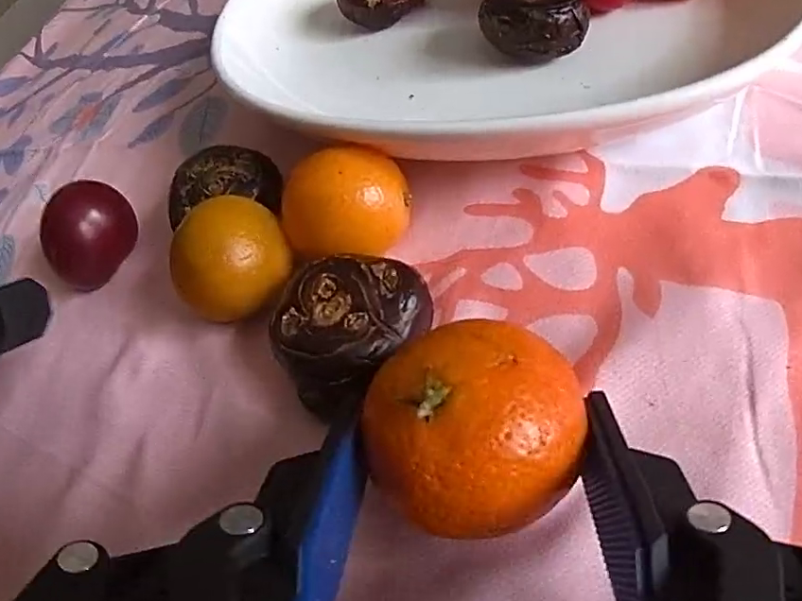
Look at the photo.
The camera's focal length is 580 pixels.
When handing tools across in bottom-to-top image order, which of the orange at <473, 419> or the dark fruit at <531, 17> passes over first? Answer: the orange
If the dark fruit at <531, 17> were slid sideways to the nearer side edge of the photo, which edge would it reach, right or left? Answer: right
